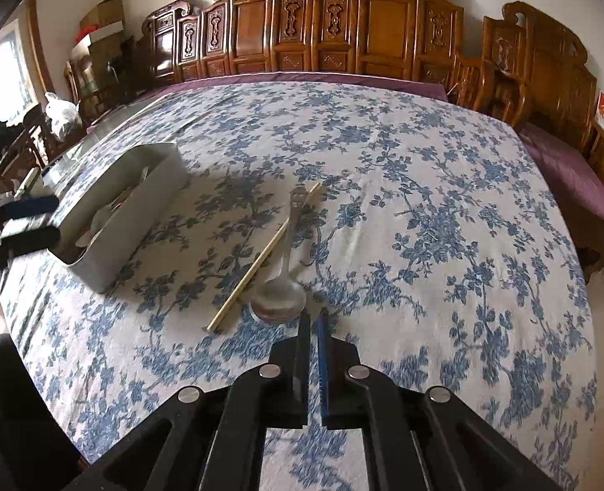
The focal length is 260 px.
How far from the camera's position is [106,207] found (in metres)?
0.27

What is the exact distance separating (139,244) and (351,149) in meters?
0.30

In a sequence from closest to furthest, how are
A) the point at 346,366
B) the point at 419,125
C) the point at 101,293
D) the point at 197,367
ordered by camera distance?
the point at 346,366, the point at 197,367, the point at 101,293, the point at 419,125

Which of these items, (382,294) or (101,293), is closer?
(382,294)

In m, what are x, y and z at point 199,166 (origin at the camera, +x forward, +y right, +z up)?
(0.345, -0.150, 0.116)

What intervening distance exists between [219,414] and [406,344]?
0.496ft

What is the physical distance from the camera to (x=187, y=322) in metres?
0.20

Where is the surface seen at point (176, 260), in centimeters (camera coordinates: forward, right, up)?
(24.0, -12.7, -1.4)

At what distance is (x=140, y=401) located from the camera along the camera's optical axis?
0.15 metres

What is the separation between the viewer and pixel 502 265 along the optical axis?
0.20 meters

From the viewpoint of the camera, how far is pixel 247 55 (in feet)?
3.65

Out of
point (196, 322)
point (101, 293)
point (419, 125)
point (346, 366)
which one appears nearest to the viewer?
point (346, 366)

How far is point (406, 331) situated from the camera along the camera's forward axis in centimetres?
17.8

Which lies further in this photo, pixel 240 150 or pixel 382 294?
pixel 240 150

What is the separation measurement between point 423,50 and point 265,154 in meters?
1.06

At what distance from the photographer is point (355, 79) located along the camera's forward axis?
910 mm

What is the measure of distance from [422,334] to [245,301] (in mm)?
144

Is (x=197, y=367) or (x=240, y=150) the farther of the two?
(x=240, y=150)

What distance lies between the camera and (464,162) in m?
0.32

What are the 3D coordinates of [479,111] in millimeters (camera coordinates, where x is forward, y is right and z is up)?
(512, 475, 374)

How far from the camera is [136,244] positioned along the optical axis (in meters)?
0.25

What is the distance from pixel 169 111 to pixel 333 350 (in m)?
0.72

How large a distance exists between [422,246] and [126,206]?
1.002 ft
